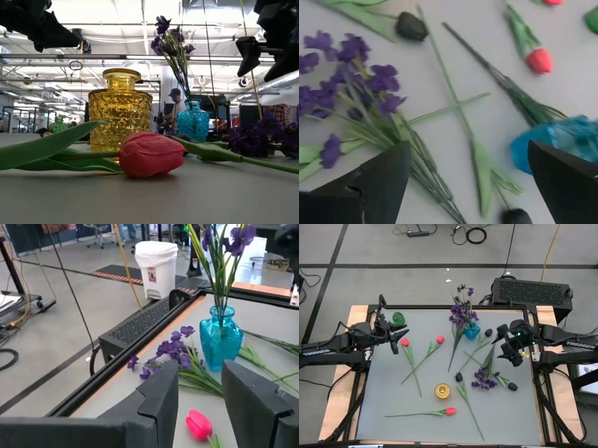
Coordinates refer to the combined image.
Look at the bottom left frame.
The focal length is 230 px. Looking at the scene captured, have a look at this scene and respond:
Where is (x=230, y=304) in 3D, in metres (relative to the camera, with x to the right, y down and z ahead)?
(0.245, -0.097, 0.678)

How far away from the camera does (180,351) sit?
0.473 meters

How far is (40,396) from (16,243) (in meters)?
3.866

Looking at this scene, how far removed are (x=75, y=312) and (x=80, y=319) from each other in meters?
0.202

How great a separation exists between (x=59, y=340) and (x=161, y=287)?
118.0 centimetres

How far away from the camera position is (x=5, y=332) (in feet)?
7.845

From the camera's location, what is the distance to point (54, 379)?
1.777 m

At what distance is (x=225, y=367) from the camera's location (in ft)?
0.313

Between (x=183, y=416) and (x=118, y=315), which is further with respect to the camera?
(x=118, y=315)

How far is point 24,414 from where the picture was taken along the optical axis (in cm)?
154.0

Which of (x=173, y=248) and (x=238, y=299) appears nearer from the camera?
(x=238, y=299)

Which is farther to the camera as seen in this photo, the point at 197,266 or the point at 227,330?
the point at 197,266

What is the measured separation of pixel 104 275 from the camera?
11.716 ft

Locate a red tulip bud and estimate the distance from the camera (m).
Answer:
[197, 424], 0.331 m

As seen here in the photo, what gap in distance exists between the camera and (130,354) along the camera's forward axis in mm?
515

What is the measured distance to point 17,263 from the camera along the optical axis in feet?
14.150

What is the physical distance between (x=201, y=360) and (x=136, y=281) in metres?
2.896

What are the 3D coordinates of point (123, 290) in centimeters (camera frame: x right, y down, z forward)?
(-33.5, -59.0, 307.0)
